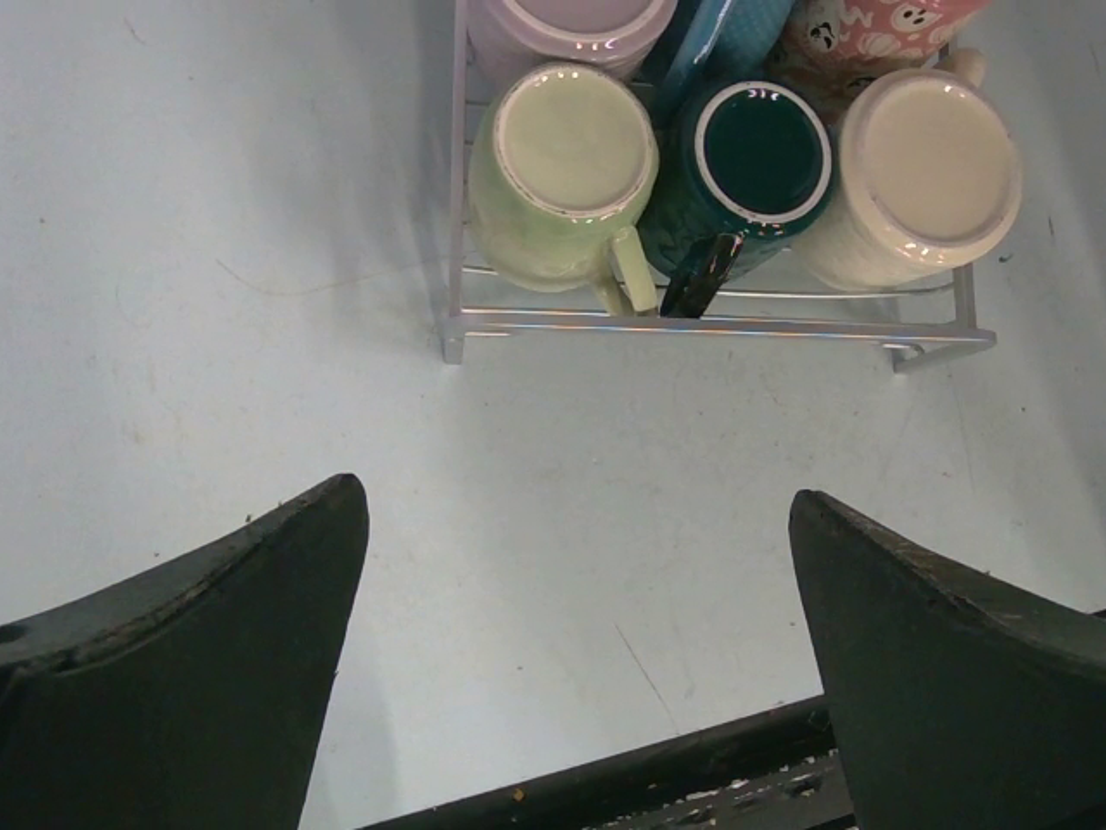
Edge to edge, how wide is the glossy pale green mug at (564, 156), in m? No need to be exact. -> Around 0.08 meters.
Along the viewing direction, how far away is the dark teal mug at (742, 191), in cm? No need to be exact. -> Around 34 centimeters.
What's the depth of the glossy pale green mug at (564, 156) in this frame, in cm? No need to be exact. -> Around 33 centimeters.
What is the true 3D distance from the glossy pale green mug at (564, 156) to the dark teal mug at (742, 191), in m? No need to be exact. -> Around 0.08 meters.
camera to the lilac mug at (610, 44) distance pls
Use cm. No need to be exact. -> Around 34 centimeters.
